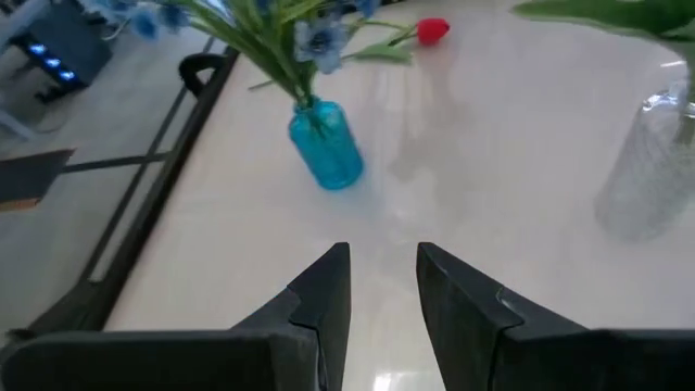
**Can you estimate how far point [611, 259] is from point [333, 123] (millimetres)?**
281 mm

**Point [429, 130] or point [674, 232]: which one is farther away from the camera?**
point [429, 130]

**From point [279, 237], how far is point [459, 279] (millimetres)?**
351 mm

